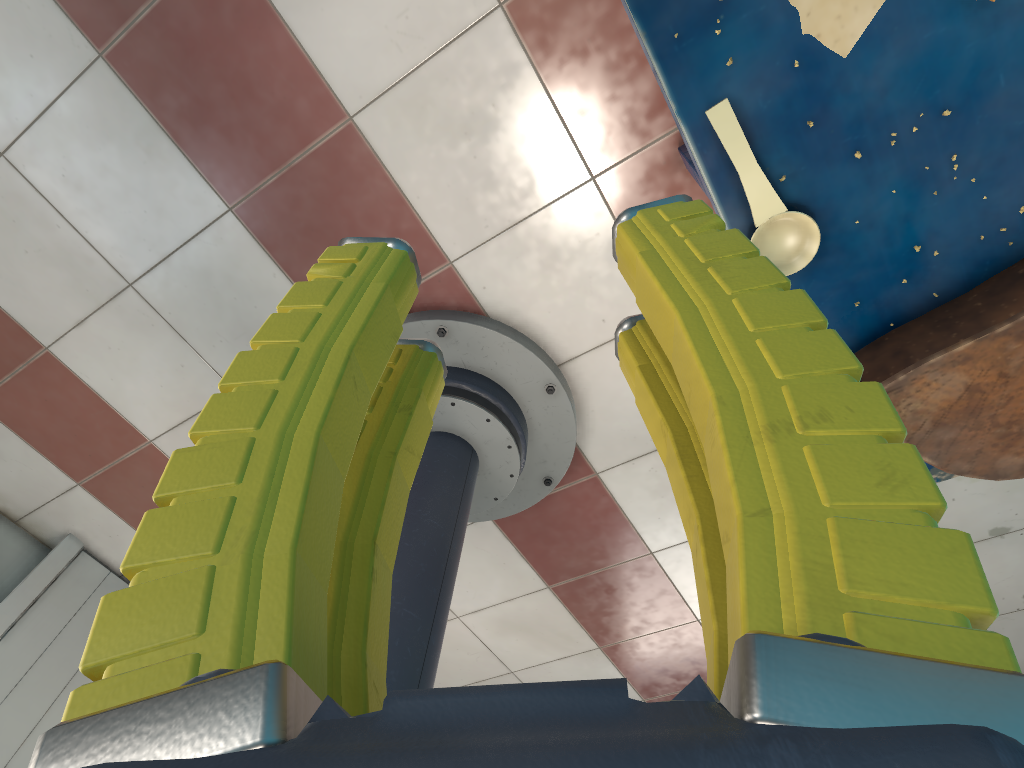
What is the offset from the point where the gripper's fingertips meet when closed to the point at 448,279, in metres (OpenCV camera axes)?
(-0.124, -0.182, 0.973)

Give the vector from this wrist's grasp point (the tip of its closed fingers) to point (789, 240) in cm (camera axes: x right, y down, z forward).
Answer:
(13.2, -5.1, 13.7)

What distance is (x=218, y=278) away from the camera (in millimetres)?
1161

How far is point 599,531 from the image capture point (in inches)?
56.71

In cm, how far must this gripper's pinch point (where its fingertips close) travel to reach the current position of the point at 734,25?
18.2

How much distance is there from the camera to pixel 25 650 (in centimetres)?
144.2

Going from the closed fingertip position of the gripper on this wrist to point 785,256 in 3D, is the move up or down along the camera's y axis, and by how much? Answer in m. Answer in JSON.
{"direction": "up", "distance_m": 0.044}

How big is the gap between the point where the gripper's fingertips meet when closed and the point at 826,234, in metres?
0.21

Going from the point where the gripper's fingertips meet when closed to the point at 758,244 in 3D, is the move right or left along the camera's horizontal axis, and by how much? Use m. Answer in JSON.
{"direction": "right", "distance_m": 0.118}

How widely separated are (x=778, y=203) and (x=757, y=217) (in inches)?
0.41

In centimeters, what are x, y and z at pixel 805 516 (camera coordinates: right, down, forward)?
(3.4, 1.5, 6.7)

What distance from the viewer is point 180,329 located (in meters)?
1.23

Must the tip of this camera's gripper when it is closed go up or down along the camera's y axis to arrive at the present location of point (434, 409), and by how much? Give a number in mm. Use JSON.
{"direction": "down", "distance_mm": 25}

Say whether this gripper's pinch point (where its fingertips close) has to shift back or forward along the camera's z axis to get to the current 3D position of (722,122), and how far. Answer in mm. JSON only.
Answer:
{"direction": "forward", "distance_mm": 110}

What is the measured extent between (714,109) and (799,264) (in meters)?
0.09

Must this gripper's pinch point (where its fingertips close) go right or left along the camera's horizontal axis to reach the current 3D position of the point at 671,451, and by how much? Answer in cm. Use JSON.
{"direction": "right", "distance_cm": 3.0}

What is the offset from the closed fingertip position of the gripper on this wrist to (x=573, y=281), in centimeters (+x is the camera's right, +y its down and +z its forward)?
(11.3, -17.5, 95.3)

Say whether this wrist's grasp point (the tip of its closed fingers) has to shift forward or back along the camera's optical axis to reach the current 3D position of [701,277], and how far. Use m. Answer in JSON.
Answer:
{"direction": "back", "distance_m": 0.040}

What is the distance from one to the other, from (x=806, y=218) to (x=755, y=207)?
0.03 m

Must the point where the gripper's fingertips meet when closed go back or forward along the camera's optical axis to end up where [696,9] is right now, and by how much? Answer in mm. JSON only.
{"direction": "forward", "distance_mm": 92}
